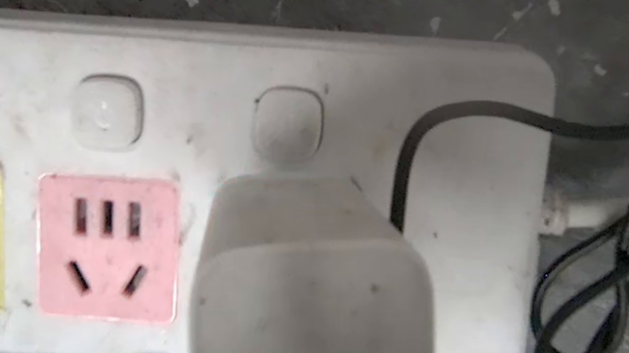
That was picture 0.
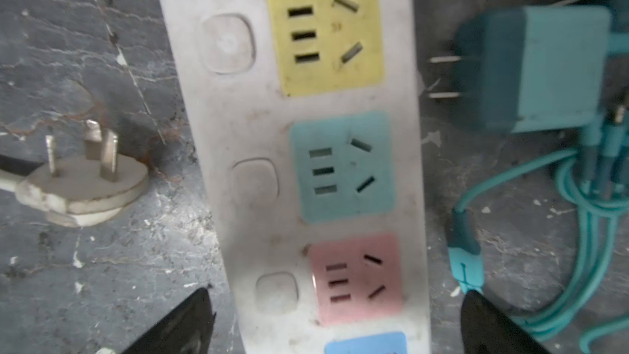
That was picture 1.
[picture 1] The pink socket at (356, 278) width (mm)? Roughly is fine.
34

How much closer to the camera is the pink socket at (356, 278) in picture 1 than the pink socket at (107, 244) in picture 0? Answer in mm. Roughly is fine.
58

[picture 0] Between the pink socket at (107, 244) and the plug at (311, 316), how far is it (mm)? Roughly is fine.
92

